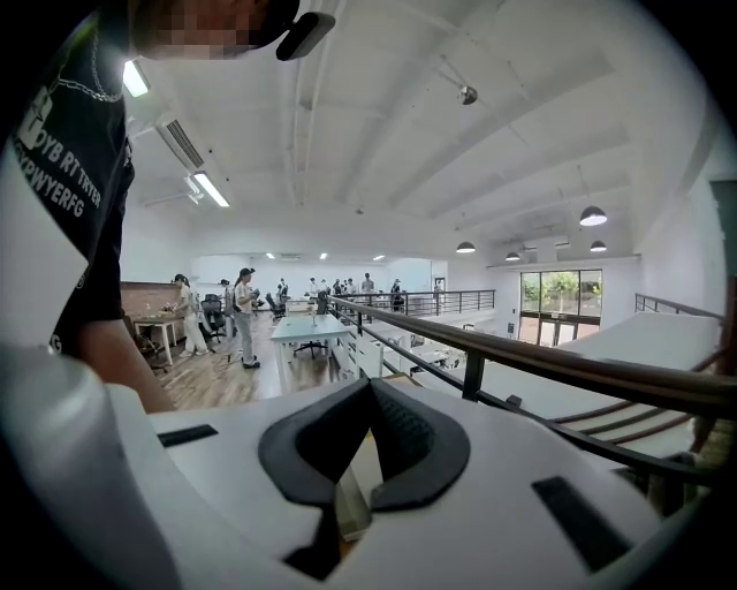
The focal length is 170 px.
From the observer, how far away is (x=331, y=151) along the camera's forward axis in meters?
2.659

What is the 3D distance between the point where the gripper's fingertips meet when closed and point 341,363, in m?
2.681

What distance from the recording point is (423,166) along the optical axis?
3.178 metres

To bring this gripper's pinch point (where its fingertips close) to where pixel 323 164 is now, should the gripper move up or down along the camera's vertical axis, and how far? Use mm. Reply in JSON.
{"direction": "up", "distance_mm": 2651}

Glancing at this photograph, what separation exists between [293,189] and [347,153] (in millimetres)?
1441

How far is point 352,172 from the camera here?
10.992 ft

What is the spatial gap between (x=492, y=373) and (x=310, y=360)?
2837 millimetres

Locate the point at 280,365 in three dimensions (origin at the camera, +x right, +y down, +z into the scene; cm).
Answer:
(-93.8, 75.2, 162.8)

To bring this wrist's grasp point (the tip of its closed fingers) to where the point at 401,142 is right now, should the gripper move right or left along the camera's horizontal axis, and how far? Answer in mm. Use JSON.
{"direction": "right", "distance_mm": 558}

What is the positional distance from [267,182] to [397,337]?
540.6cm

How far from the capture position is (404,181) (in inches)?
147.20

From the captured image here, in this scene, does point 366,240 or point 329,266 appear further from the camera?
point 329,266

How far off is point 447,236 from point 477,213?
1284 millimetres

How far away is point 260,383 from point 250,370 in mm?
500

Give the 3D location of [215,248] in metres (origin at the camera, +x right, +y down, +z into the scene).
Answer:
(-4.035, -1.186, 3.610)

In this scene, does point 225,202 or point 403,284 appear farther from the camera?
point 403,284

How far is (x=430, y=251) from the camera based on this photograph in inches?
219.02

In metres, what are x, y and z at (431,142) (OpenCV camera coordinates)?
(1.094, -2.730, 2.473)

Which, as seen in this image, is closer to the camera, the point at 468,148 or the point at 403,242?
the point at 468,148

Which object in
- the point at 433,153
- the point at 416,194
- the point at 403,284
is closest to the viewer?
the point at 433,153

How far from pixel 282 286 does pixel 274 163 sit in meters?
3.608

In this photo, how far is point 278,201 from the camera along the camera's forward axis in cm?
393.9

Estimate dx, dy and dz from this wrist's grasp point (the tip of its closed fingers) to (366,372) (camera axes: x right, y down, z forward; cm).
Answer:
(-2.0, 51.0, 107.4)

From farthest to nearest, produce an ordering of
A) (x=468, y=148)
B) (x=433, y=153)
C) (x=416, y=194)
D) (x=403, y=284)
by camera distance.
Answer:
(x=403, y=284)
(x=416, y=194)
(x=433, y=153)
(x=468, y=148)

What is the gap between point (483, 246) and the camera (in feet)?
20.199

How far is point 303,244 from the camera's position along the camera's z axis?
14.338ft

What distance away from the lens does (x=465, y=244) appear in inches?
173.81
